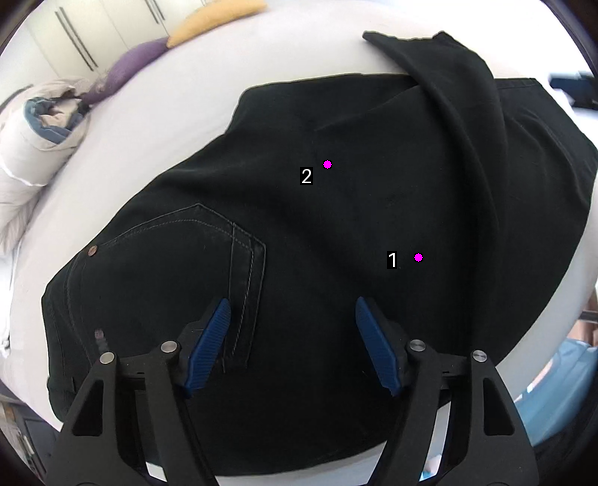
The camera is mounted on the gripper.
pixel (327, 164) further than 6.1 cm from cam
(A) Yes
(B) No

A

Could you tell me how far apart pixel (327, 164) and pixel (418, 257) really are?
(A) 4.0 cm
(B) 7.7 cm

B

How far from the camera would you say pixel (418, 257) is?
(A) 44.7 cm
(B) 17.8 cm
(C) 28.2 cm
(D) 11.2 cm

D

